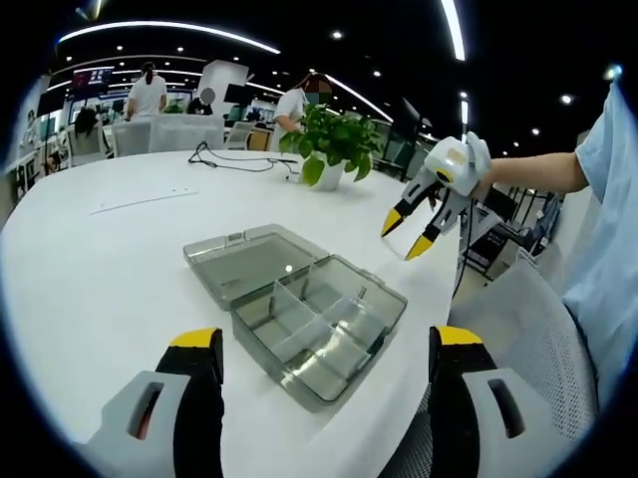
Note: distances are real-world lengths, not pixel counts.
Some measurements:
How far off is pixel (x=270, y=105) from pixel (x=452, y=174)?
around 5889 mm
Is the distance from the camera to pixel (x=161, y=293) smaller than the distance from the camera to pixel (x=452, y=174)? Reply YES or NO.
YES
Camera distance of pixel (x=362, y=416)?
around 135 mm
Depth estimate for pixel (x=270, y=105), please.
around 4687 mm
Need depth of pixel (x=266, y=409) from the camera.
around 124 mm
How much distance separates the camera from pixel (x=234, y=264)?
around 234 mm
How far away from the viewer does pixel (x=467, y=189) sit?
around 220 mm
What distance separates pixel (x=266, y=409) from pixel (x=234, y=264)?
around 166 mm
